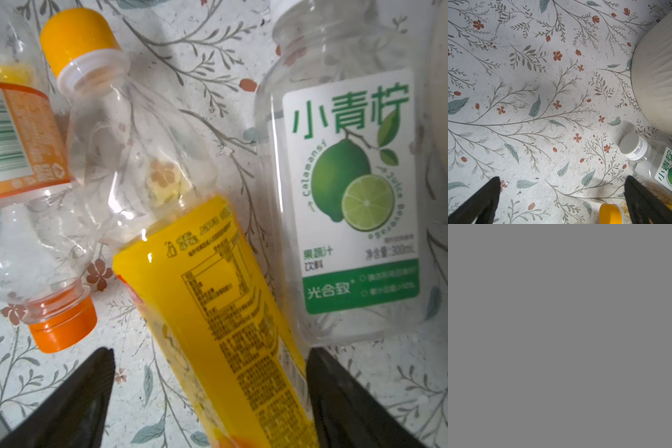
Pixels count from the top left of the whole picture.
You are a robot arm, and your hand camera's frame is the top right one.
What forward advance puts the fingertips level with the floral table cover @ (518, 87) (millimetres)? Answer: 133 millimetres
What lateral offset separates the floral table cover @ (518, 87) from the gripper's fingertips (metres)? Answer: left 0.066 metres
